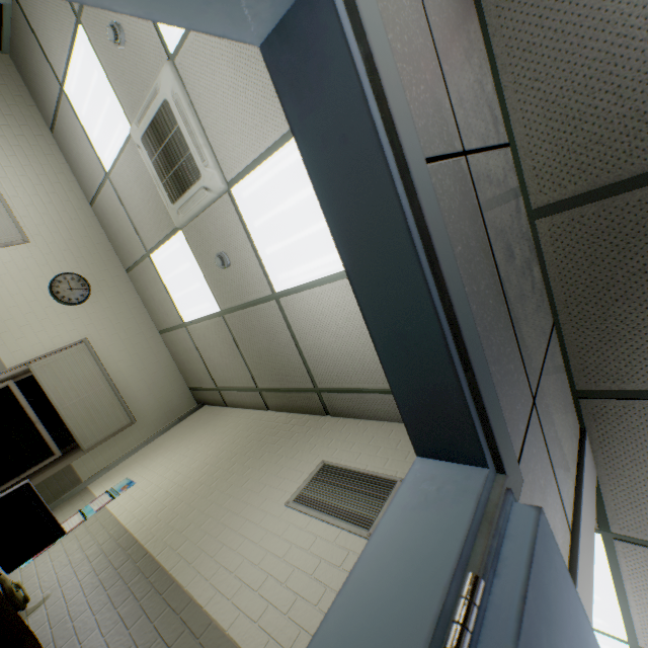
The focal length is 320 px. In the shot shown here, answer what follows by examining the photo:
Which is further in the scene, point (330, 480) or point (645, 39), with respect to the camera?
point (330, 480)

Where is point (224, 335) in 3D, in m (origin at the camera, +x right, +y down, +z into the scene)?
(-1.18, 0.14, 3.82)

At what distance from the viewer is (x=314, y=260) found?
2.50 metres

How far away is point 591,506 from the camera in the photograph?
162 cm

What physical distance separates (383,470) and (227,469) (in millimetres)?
1584

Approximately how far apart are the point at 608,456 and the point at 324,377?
200 centimetres

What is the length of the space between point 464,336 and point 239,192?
96.8 inches

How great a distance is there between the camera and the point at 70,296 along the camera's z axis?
4.26 m

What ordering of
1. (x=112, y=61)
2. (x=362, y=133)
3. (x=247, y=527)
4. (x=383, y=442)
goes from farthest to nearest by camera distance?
(x=112, y=61), (x=383, y=442), (x=247, y=527), (x=362, y=133)

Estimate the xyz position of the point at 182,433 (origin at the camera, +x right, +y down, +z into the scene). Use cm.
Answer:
(-189, 147, 432)

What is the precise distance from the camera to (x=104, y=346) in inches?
177

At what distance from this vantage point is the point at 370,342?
8.21 feet

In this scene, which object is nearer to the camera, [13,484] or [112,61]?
[112,61]

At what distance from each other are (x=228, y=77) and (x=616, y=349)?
9.46ft

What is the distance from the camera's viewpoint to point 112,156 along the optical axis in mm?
3660

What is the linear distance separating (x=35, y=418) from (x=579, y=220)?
18.3 feet

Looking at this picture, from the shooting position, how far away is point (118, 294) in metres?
4.71

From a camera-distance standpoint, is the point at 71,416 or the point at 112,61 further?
the point at 71,416

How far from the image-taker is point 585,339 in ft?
5.35

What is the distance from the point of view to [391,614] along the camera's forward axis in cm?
59

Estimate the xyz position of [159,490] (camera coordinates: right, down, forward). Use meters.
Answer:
(-1.60, 1.62, 3.16)

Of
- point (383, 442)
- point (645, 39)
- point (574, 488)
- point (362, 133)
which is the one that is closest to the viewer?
point (362, 133)

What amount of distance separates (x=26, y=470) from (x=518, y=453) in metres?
5.25
